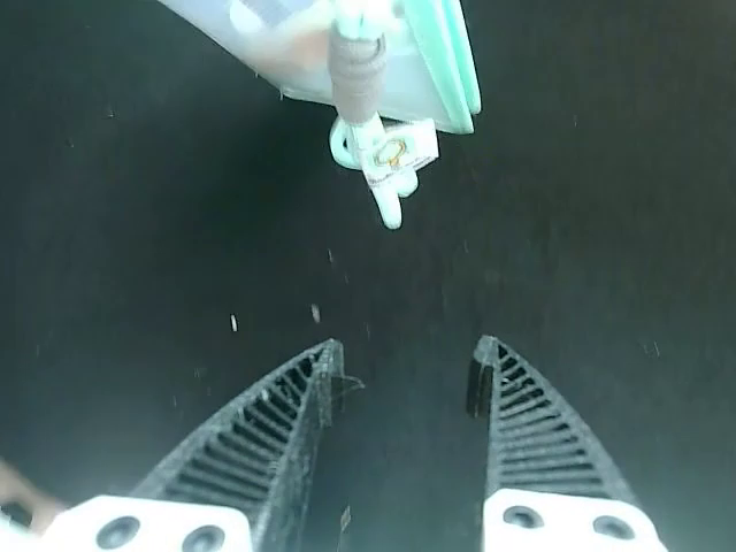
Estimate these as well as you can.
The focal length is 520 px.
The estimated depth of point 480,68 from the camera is 327 millimeters.
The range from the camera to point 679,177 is 313 millimeters.
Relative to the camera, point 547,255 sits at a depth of 304 millimeters.
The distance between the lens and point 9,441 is 281 millimeters.
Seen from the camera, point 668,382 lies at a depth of 288 millimeters.
